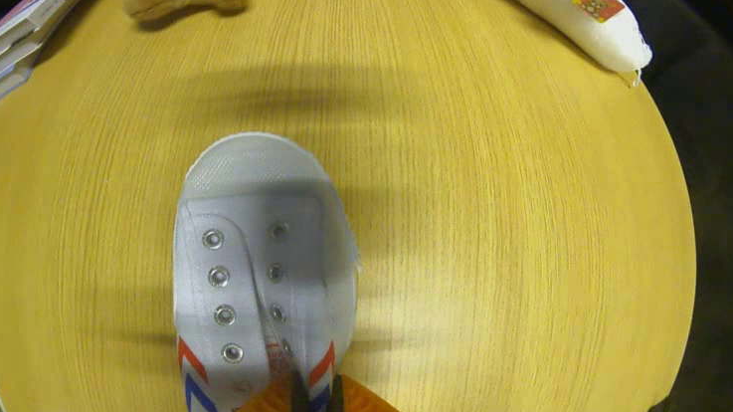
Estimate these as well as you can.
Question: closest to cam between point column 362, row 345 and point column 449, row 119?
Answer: Point column 362, row 345.

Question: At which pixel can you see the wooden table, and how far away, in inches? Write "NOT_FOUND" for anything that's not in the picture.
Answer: column 491, row 208, 6.9 in

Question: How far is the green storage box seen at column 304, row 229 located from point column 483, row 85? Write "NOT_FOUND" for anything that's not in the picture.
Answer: NOT_FOUND

